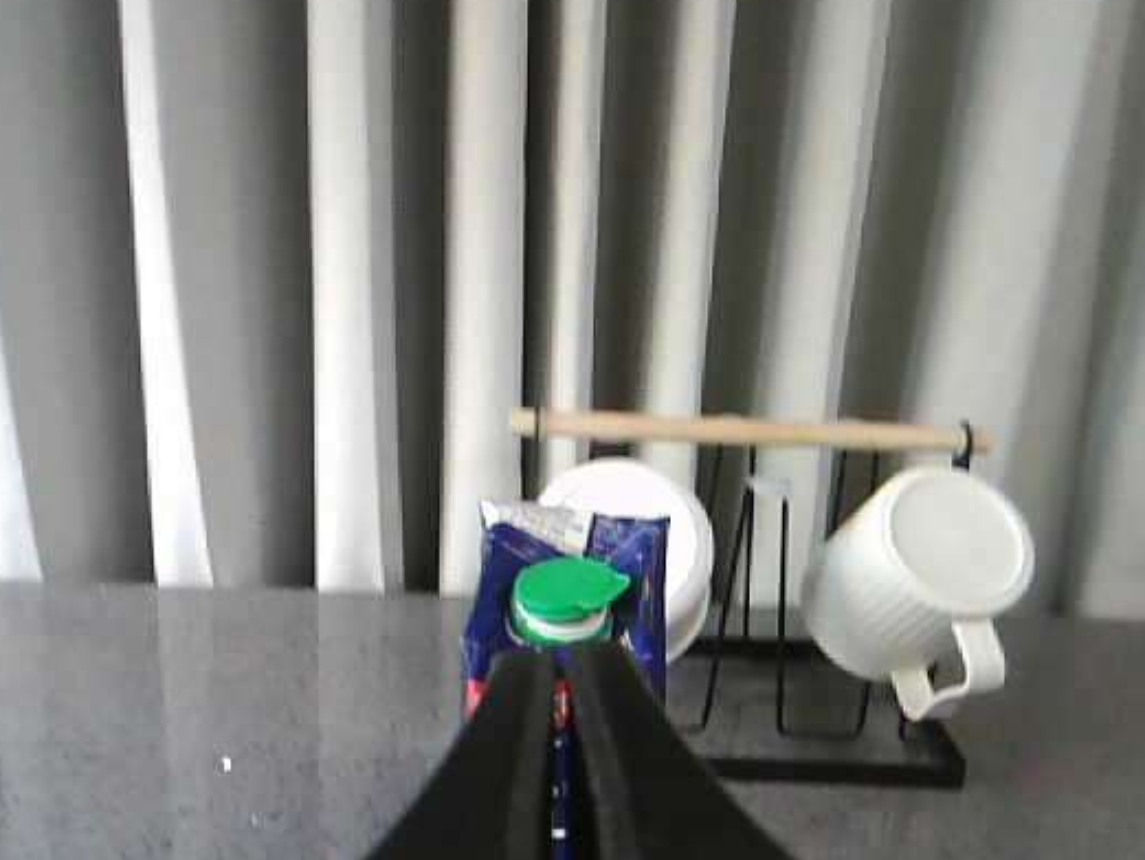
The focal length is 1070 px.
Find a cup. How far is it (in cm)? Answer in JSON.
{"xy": [906, 583], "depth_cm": 47.6}
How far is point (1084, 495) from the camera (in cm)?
74.2
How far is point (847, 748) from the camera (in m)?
0.571
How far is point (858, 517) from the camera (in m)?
0.519
